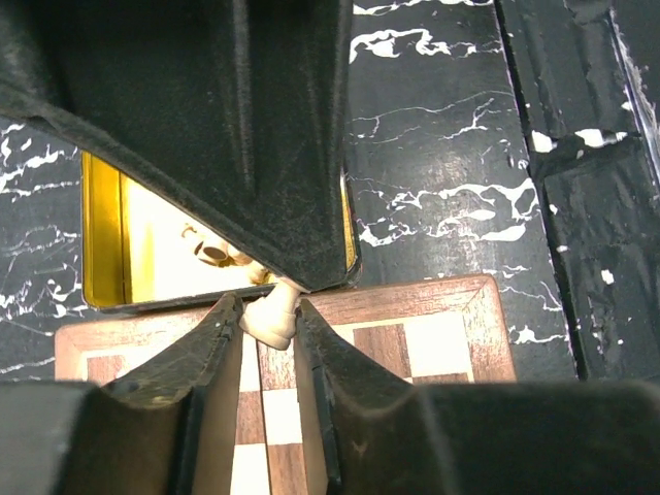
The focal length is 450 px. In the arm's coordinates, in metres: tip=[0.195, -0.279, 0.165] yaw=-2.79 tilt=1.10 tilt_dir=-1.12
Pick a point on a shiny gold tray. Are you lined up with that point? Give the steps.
Shiny gold tray: pixel (141, 268)
Spot straight below the gripper: (314, 326)
Error right in the image ≈ -0.124 m
Error up in the image ≈ 0.042 m
Image right, in the arm's axes = (cos(yaw), sin(yaw)) = (cos(-2.79), sin(-2.79)) = (-0.939, -0.344)
Image up, in the arm's axes = (-sin(yaw), cos(yaw)) = (0.344, -0.939)
Move = error right × image right + error up × image up = -0.124 × (-0.939, -0.344) + 0.042 × (0.344, -0.939) = (0.131, 0.003) m
New position = tip + move = (0.195, -0.279) + (0.131, 0.003) = (0.326, -0.276) m
Distance to move = √(0.131² + 0.003²) = 0.131 m
Lined up (within 0.02 m)? 0.131 ≥ 0.02, so no
